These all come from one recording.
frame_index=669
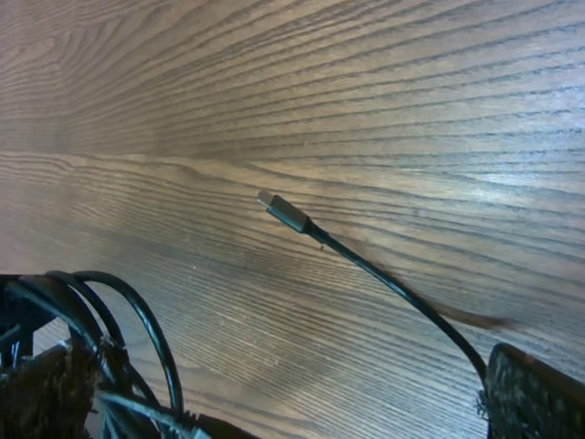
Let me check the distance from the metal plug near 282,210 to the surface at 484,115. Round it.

Somewhere around 13 cm.

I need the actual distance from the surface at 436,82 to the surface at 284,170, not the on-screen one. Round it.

I'd say 10 cm.

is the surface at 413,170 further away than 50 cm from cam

Nope

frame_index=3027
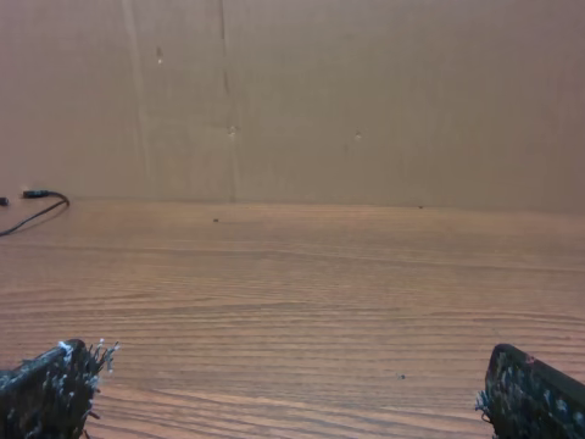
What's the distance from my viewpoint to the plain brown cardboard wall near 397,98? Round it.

I'd estimate 56 cm.

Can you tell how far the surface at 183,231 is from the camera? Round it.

Close to 56 cm.

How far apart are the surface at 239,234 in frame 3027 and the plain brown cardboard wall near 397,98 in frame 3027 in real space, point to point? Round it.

About 30 cm apart.

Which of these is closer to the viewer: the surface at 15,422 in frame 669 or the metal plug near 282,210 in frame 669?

The surface at 15,422 in frame 669, it seems.

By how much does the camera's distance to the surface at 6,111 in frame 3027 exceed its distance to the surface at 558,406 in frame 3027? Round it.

Something like 57 cm.

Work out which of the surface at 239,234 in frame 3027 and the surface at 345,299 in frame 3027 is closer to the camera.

The surface at 345,299 in frame 3027 is closer.

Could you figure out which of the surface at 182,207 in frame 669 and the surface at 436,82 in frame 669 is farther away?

The surface at 182,207 in frame 669 is deeper.

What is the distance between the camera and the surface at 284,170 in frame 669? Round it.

The surface at 284,170 in frame 669 sits about 25 cm away.

